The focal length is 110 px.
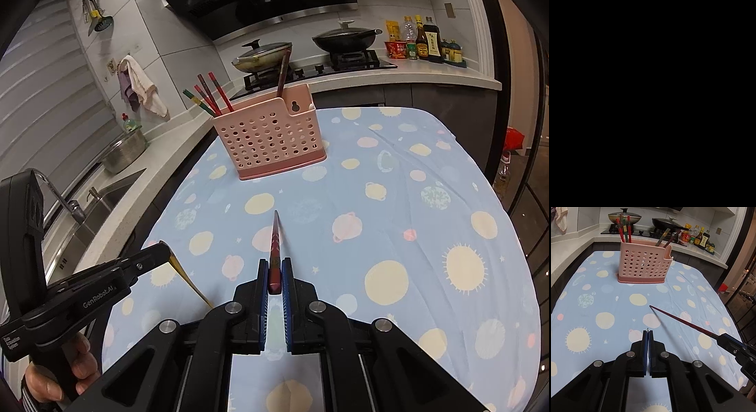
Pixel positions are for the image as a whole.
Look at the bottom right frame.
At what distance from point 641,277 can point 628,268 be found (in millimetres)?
58

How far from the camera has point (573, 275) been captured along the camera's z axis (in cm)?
31.8

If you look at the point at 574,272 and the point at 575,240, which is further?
the point at 575,240

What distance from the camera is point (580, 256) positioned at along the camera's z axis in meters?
0.42

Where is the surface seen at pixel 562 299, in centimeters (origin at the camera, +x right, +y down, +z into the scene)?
(-27.3, -2.7, 23.3)

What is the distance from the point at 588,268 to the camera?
0.36m

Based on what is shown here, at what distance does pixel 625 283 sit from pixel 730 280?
2.40 metres

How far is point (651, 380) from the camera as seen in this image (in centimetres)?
18.2

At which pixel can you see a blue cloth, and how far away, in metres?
(606, 300), 0.283 metres

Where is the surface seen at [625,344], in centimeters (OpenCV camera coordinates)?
(-6.2, 7.9, 22.1)

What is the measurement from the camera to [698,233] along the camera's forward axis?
3.339 ft

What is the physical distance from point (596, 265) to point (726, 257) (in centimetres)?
126.8

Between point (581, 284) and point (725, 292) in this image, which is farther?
point (725, 292)

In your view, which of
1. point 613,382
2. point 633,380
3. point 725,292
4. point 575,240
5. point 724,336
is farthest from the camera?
point 725,292

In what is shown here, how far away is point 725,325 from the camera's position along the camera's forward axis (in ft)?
1.15

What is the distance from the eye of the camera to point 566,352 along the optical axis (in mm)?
160

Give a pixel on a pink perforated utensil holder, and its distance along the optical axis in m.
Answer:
(645,264), 0.320 m

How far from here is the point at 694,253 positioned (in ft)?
2.54

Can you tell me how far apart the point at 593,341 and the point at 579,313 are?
0.298 ft
